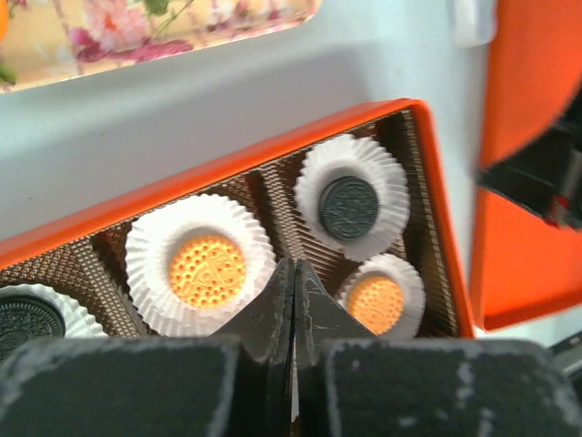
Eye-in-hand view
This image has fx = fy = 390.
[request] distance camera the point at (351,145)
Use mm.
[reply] 270 mm
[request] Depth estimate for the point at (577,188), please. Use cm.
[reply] 23.5 cm
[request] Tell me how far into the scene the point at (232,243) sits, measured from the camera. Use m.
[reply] 0.252 m
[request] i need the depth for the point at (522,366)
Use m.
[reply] 0.032 m
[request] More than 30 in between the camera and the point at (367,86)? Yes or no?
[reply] no
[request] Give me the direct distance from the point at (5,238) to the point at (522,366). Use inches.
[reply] 10.2 in
